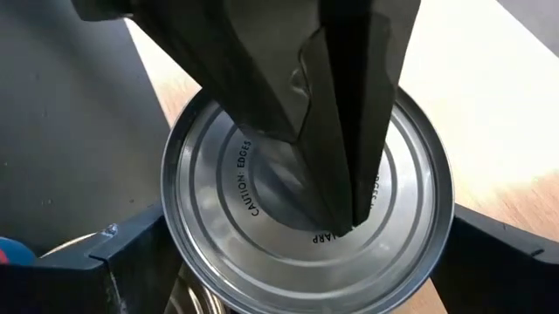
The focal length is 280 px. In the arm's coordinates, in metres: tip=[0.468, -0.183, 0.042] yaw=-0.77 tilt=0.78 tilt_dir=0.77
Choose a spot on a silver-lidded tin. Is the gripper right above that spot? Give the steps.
Silver-lidded tin: pixel (307, 206)
Going straight down, the gripper lands at: (306, 205)
Offset right in the image ≈ -0.004 m
Offset up in the image ≈ -0.010 m
Image right, in the arm's axes = (cos(yaw), sin(yaw)) = (cos(-0.77), sin(-0.77)) = (0.718, -0.696)
Image up, in the arm's axes = (-sin(yaw), cos(yaw)) = (0.696, 0.718)
Move = offset right × image right + offset up × image up = -0.004 × (0.718, -0.696) + (-0.010) × (0.696, 0.718) = (-0.010, -0.004) m
Goal = tip + move = (0.468, -0.183) + (-0.010, -0.004) = (0.458, -0.187) m
Length of the move = √((-0.010)² + (-0.004)²) = 0.011 m
Lined up (within 0.02 m)? 0.011 < 0.02, so yes
